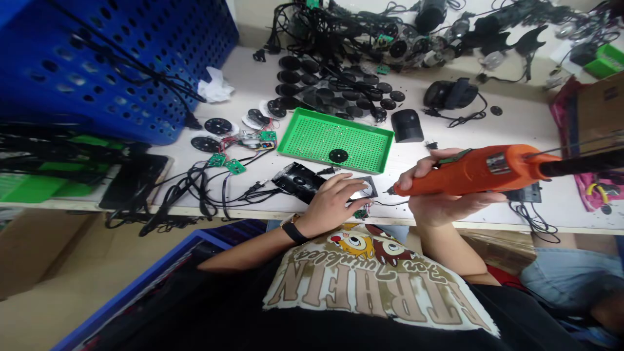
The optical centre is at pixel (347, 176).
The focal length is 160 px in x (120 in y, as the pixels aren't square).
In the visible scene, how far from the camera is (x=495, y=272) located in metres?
0.74

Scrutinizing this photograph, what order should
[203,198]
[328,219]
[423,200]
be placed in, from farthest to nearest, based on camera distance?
[203,198]
[328,219]
[423,200]

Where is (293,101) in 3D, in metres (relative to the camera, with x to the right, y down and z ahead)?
(-0.137, -0.251, 0.396)

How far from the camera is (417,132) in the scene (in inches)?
15.87

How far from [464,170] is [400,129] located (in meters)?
0.32

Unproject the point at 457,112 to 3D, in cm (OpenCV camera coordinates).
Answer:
(33.4, -26.2, 48.2)

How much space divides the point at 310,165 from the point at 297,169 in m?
0.04

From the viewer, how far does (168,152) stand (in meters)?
0.34

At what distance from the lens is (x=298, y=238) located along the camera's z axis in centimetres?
25.5

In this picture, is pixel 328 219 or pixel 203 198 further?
pixel 203 198

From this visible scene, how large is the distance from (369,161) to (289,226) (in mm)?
254

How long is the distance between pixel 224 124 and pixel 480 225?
67.9cm

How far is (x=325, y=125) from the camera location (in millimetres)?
389

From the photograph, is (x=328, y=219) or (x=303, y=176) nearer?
(x=328, y=219)

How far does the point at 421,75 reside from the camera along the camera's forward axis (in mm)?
480

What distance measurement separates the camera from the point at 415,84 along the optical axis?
470 millimetres

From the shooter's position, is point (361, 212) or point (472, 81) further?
point (472, 81)

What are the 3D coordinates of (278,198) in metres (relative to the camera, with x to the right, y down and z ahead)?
(-0.152, 0.061, 0.343)

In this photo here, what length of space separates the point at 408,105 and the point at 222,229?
0.95 m

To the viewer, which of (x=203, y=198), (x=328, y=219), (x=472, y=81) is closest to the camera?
(x=328, y=219)

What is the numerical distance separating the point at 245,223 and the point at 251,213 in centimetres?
69.3

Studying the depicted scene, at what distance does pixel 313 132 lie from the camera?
381mm

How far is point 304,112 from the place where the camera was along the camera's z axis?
366mm
